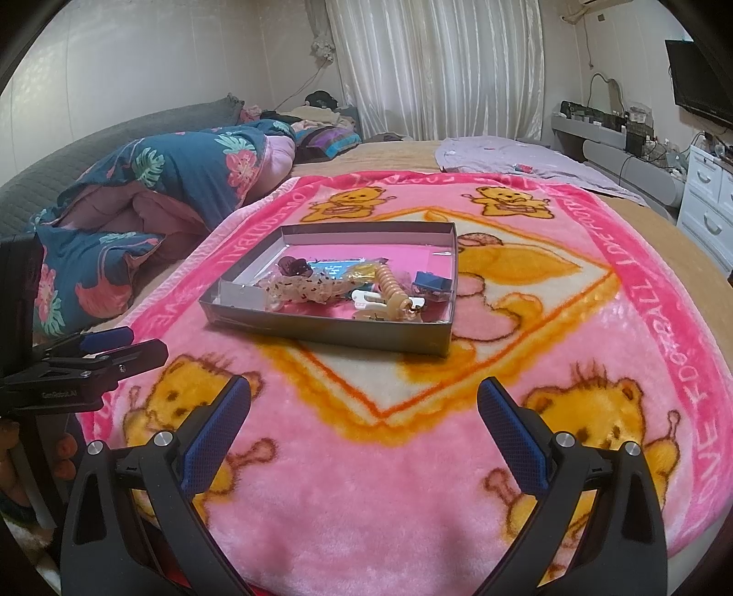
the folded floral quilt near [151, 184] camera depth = 451 mm
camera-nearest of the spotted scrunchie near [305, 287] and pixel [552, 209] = the spotted scrunchie near [305, 287]
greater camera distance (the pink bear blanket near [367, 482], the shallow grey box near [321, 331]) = the shallow grey box
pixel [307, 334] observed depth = 280 mm
